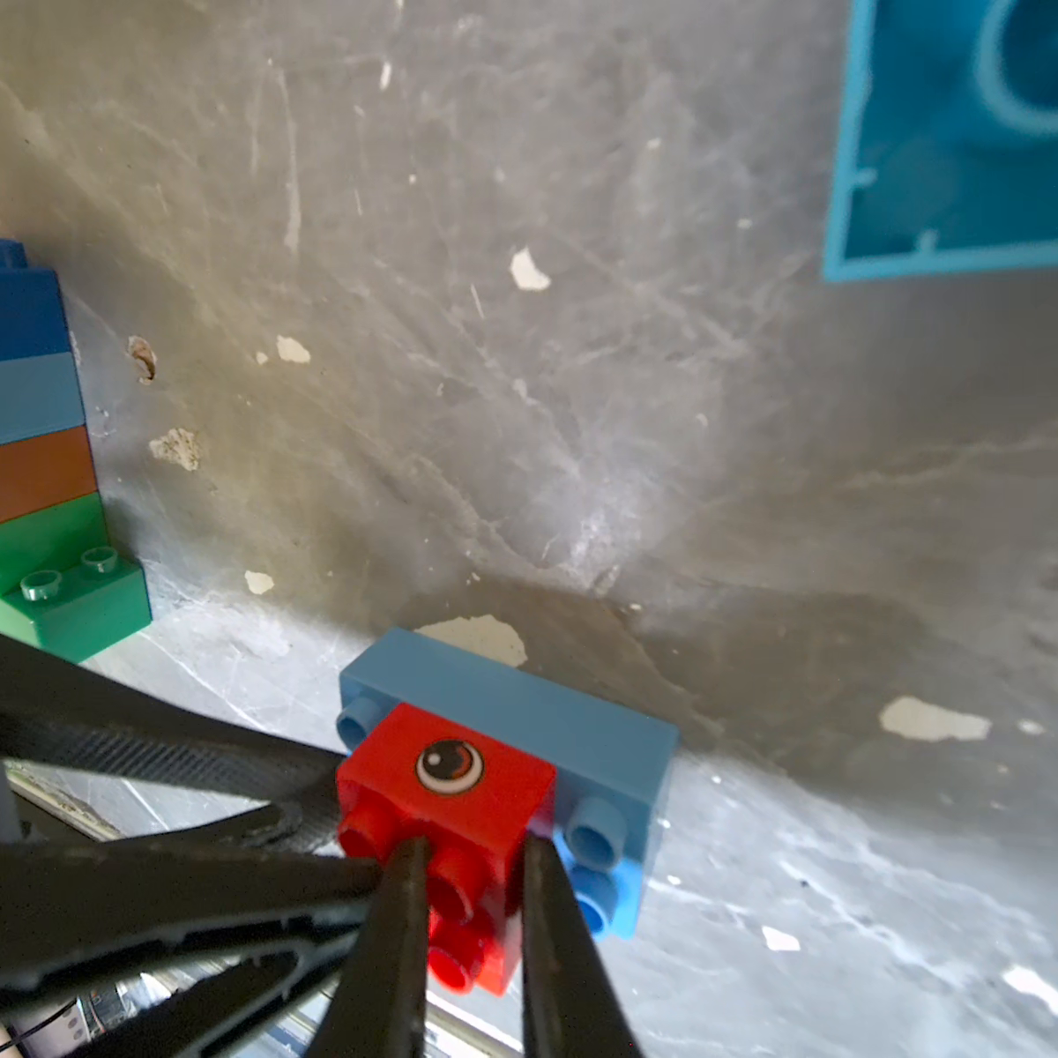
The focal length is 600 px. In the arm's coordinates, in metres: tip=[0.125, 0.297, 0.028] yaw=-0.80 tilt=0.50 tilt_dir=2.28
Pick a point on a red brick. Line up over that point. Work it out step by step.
Red brick: pixel (499, 797)
Spot straight below the gripper: (466, 871)
Error right in the picture ≈ 0.004 m
Error up in the picture ≈ 0.016 m
Picture right, in the arm's axes = (cos(yaw), sin(yaw)) = (cos(-0.80), sin(-0.80)) = (0.697, -0.717)
Picture up, in the arm's axes = (-sin(yaw), cos(yaw)) = (0.717, 0.697)
Move = error right · picture right + error up · picture up = 0.004 · (0.697, -0.717) + 0.016 · (0.717, 0.697) = (0.014, 0.008) m
New position = tip + move = (0.125, 0.297) + (0.014, 0.008) = (0.139, 0.305) m
Distance to move = √(0.014² + 0.008²) = 0.016 m
Lined up already (within 0.02 m)? 0.016 < 0.02, so yes
